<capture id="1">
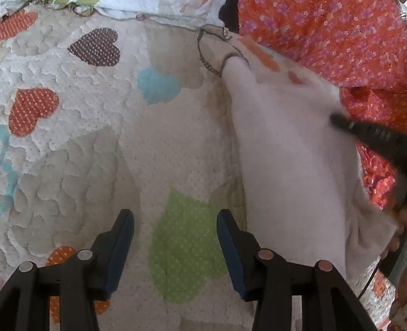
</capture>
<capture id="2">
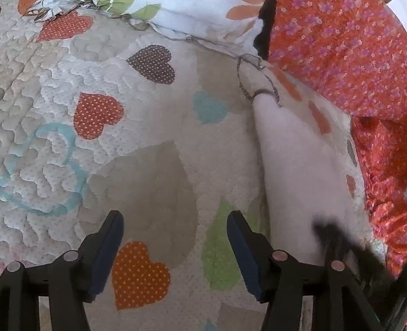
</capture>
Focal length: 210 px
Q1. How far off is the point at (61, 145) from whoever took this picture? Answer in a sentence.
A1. The point at (61, 145) has a depth from the camera of 16.8 cm.

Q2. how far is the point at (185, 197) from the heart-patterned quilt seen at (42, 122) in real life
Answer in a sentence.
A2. Taking depth into account, the heart-patterned quilt seen at (42, 122) and the point at (185, 197) are 17.1 cm apart.

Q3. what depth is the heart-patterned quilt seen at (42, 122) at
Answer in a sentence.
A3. The heart-patterned quilt seen at (42, 122) lies at roughly 16.4 cm from the camera.

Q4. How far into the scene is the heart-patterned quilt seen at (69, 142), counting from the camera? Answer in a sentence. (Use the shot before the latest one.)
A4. The distance between the lens and the heart-patterned quilt seen at (69, 142) is 15.6 cm.

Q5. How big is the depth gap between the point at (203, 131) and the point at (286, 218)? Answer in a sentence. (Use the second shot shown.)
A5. From the camera, the point at (203, 131) is more distant than the point at (286, 218) by 5.0 cm.

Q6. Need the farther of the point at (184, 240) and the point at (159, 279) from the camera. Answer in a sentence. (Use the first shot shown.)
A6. When the point at (184, 240) and the point at (159, 279) are compared by camera distance, the farther is the point at (184, 240).

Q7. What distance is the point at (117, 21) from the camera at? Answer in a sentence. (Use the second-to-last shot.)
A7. The point at (117, 21) is at a depth of 23.7 cm.

